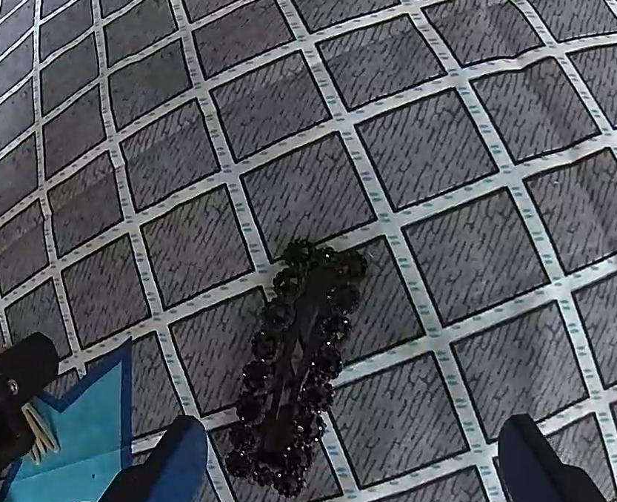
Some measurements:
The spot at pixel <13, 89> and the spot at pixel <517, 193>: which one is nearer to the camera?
The spot at pixel <517, 193>.
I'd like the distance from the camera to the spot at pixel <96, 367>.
That's 15.8 cm.
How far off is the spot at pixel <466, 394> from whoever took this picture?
12.7 cm or so.
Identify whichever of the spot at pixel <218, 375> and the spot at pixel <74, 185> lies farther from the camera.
That would be the spot at pixel <74, 185>.
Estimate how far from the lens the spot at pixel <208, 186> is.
That's 16.0 cm.
